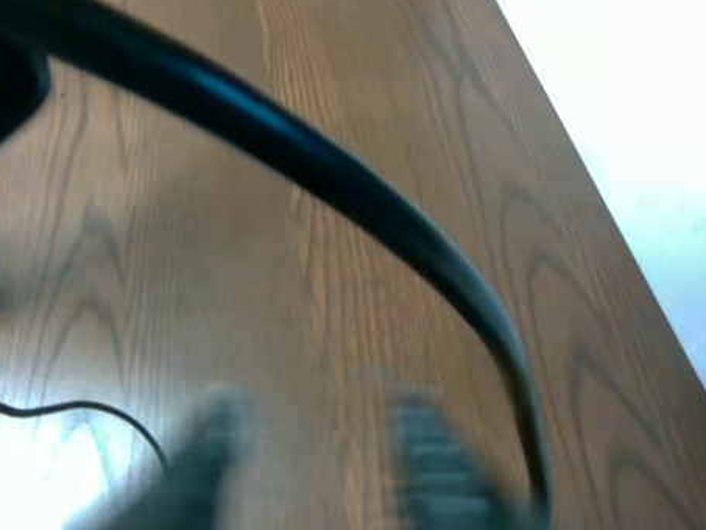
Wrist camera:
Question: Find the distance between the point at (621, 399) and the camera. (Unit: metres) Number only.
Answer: 0.494

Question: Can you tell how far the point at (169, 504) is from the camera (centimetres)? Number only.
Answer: 5.9

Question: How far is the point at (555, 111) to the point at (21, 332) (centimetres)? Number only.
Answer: 66.8

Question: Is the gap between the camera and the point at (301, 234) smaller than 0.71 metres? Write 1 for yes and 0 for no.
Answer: 1

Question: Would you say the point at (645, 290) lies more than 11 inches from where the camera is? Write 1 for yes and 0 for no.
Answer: 1

